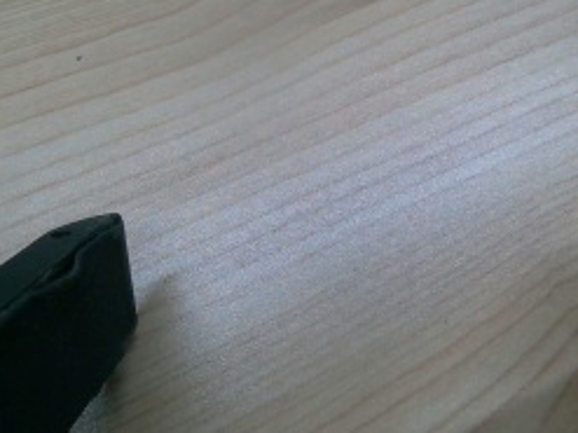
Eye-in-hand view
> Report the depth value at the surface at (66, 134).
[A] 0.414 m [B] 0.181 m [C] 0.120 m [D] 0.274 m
[C] 0.120 m
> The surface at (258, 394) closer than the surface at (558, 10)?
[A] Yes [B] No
[A] Yes
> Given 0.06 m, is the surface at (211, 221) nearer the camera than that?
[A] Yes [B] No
[B] No
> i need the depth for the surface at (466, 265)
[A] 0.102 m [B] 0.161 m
[A] 0.102 m
